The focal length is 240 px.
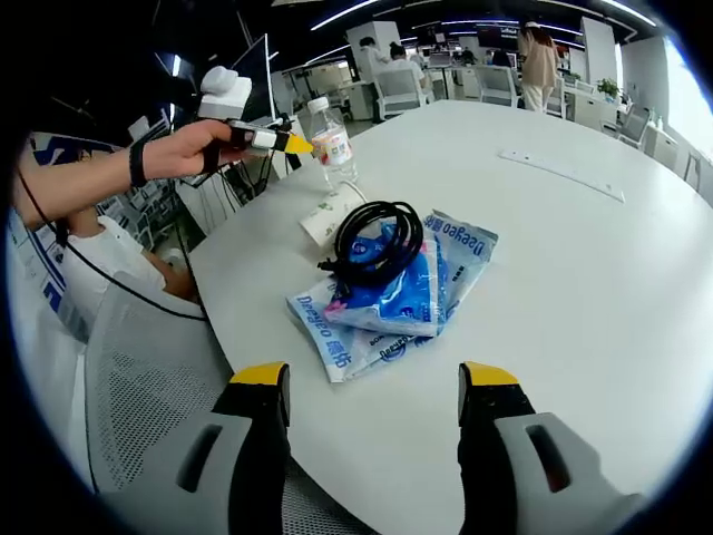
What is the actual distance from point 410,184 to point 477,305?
0.818ft

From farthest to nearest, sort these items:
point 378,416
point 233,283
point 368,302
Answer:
1. point 233,283
2. point 368,302
3. point 378,416

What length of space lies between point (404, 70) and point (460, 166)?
2.141 m

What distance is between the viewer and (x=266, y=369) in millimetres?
93

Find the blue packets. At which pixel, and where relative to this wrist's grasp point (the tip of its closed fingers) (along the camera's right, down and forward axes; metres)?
[392,287], offset (0.011, -0.031, 0.080)

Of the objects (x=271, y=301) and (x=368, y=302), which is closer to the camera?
(x=368, y=302)

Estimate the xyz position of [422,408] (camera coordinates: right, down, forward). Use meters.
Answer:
(0.043, 0.117, 0.154)

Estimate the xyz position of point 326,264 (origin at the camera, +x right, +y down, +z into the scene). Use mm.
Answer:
(-44, 5, 255)

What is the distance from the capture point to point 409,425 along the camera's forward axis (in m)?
0.147

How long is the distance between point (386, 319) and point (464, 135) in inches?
21.50

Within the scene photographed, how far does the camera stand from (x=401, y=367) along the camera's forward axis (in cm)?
18.4

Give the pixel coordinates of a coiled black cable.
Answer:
[373,240]

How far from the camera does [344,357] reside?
0.192 meters

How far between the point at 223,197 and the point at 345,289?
5.747 ft

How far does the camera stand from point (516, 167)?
14.04 inches

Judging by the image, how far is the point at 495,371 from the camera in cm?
8.2

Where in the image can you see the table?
(579, 290)

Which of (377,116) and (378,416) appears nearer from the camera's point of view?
(378,416)

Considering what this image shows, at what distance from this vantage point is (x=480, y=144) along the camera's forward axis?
45.3 centimetres

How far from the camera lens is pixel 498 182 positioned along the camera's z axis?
33.4cm
